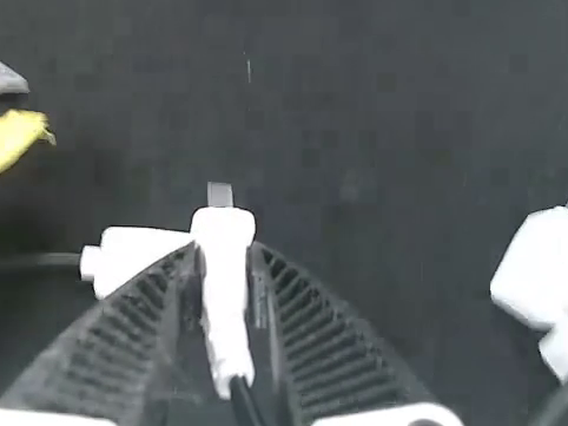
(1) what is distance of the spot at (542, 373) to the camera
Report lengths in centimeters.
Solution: approximately 26.1 cm
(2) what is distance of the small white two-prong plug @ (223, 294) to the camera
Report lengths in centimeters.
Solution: approximately 11.8 cm
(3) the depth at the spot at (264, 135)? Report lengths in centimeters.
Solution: approximately 25.3 cm
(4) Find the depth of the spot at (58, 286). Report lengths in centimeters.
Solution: approximately 21.7 cm
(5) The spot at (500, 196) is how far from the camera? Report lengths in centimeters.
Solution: approximately 27.7 cm
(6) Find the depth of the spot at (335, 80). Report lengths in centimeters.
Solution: approximately 26.7 cm
